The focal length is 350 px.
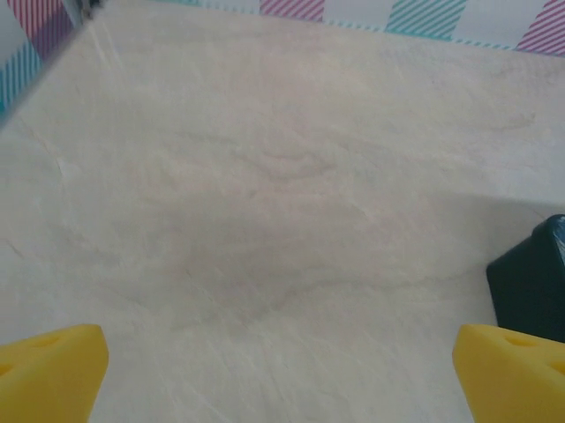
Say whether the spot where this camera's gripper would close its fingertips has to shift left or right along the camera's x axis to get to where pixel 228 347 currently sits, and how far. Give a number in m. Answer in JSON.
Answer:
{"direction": "left", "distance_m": 0.035}

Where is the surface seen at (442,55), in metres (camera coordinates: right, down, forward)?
(0.206, -0.195, 0.427)

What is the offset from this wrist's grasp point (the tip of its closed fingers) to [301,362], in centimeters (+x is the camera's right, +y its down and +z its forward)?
(1.6, 6.9, 14.6)

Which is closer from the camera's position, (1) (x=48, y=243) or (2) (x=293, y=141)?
(1) (x=48, y=243)

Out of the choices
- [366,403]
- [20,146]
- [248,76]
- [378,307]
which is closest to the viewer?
[366,403]

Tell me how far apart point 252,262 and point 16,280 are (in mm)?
179

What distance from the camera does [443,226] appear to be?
0.30 meters

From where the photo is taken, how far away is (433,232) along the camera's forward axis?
0.30m

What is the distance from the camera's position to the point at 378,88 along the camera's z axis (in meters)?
0.39

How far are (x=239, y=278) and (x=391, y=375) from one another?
128mm

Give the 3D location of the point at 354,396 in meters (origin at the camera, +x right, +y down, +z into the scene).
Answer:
(0.051, 0.122, 0.229)

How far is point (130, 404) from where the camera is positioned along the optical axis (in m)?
0.22

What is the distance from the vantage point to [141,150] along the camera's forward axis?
330mm

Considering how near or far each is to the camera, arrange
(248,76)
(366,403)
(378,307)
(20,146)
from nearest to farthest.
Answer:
(366,403) < (378,307) < (20,146) < (248,76)

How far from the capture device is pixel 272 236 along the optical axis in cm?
28.8

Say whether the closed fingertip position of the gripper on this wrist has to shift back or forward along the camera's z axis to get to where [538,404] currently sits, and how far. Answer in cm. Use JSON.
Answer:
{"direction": "back", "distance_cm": 2.7}

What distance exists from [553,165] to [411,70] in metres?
0.18

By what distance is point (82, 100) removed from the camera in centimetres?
36.2

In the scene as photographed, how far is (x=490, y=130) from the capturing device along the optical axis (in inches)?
14.29

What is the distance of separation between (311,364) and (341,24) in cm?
43.1

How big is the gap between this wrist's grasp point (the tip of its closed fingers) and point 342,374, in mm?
168

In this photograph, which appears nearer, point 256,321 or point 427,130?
point 256,321

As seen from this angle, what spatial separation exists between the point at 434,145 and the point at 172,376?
1.027 feet

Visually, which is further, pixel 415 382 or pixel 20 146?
pixel 20 146

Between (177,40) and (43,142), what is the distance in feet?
0.65

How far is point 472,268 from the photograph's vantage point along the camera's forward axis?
28.0 cm

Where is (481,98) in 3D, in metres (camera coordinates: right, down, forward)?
(0.232, -0.130, 0.390)
